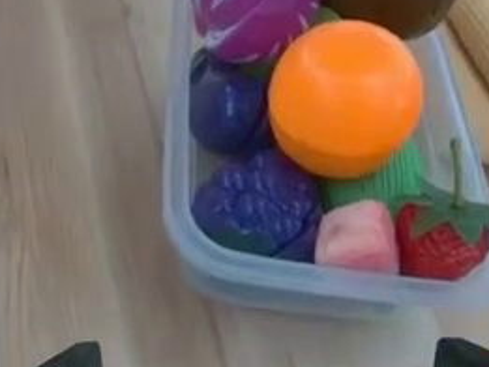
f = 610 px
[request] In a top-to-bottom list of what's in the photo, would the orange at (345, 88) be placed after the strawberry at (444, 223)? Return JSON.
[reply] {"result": "no"}
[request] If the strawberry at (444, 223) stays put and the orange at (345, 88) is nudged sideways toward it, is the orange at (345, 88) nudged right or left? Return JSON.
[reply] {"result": "right"}
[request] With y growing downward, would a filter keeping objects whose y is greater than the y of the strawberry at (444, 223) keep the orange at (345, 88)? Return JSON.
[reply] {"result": "no"}
